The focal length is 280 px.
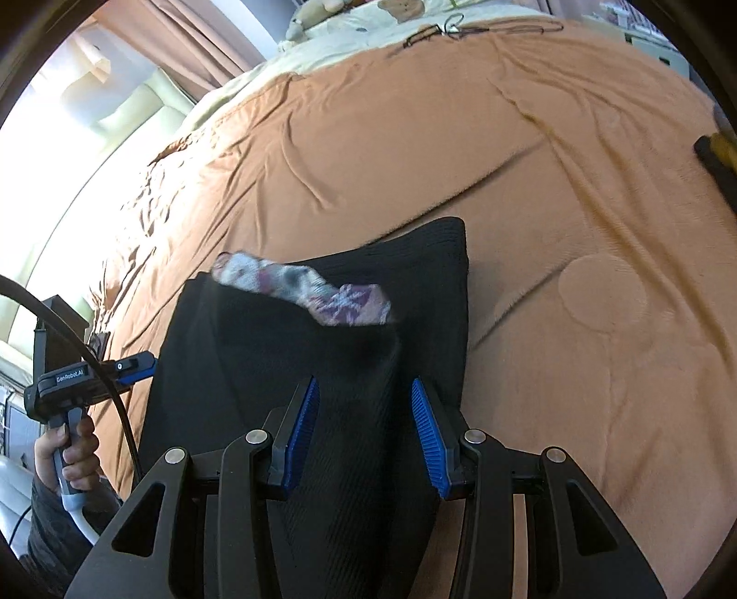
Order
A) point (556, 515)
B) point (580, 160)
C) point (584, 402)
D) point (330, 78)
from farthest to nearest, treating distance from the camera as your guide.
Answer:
point (330, 78) > point (580, 160) > point (584, 402) > point (556, 515)

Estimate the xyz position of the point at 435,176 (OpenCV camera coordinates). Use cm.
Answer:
(5.6, -10.6, 20.8)

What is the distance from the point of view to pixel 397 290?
0.491 ft

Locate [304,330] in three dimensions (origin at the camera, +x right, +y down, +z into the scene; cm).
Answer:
(-3.5, 1.1, 16.7)

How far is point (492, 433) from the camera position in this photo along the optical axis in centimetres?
11.0

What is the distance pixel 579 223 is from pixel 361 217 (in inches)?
6.45

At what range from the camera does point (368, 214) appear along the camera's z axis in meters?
0.23

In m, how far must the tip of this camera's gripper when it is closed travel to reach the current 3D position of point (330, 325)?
0.04

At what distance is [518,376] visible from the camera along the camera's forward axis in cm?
11.5

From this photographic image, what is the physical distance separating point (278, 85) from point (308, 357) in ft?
2.73

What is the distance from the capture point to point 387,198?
0.737 feet

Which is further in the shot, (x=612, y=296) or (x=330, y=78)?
(x=330, y=78)

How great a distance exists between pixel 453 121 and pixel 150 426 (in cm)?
41.8

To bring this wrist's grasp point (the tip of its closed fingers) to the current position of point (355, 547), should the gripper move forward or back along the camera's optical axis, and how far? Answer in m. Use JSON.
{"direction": "back", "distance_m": 0.037}

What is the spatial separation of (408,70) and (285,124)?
244mm

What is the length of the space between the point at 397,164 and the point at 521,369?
0.20 m

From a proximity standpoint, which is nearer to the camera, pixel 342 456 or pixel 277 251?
pixel 342 456

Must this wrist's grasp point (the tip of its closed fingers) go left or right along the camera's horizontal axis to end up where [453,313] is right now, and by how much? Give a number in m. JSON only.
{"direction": "right", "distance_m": 0.040}

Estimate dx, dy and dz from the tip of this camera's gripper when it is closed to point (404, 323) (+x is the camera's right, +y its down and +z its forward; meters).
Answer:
(0.018, -0.031, 0.011)

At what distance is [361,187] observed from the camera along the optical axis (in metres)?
0.25

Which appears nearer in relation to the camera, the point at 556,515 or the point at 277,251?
the point at 556,515

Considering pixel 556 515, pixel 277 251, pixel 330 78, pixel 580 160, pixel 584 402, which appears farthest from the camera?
pixel 330 78

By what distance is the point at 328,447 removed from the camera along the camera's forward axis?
0.12m

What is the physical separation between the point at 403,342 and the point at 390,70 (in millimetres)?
493

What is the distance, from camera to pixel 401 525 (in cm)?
10.0

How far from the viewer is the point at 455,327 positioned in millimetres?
127

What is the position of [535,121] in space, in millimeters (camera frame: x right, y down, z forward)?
(150, -167, 184)
